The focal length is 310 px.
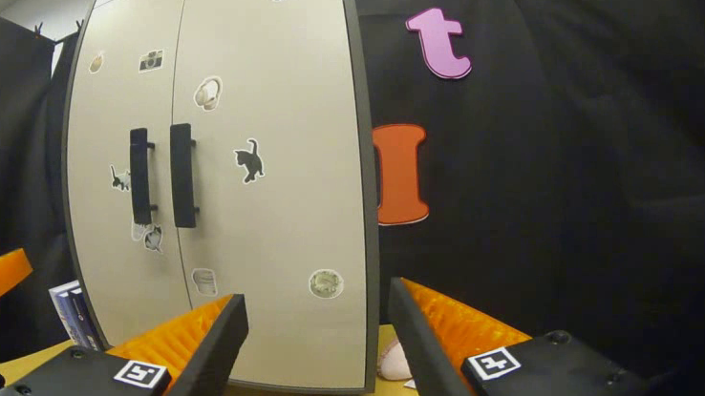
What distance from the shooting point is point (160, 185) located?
36.4 cm

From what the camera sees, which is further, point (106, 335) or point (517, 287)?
point (517, 287)

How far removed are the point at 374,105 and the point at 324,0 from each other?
0.443 m

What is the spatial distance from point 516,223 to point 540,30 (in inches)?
26.23

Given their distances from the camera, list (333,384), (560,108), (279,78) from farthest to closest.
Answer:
1. (560,108)
2. (333,384)
3. (279,78)

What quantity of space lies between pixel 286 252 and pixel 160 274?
214mm

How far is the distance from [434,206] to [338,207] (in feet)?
1.670

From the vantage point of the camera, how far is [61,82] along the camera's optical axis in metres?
0.686

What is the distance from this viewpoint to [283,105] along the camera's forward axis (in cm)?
34.4

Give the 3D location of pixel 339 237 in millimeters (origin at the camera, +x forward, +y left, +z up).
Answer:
(369, 15, -54)

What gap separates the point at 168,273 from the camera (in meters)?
0.383

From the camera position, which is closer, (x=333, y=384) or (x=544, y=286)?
(x=333, y=384)

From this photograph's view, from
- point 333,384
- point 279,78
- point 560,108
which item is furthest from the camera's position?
point 560,108

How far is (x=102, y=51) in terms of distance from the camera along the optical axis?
13.68 inches

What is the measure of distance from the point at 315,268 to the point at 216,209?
0.499ft

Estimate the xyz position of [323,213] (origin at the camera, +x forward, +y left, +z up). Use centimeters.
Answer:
(36.4, 3.4, -2.1)

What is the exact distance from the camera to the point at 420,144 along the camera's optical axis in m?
0.782

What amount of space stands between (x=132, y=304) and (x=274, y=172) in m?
0.383

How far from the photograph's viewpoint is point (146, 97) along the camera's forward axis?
1.165ft

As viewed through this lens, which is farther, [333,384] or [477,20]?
[477,20]

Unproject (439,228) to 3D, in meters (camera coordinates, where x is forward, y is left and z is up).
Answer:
(0.825, -0.244, -0.100)

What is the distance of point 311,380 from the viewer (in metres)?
0.414

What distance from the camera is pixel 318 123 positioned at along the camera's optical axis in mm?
349
